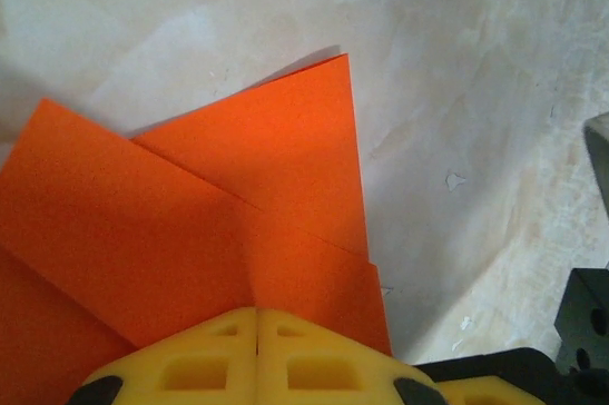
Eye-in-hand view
Lining the jaws up with the white fleck at <454, 179> requires a translation of 3 in to the right and 0 in up.
Aligning the TCP with the paper at <106, 243> requires a shift to the left.
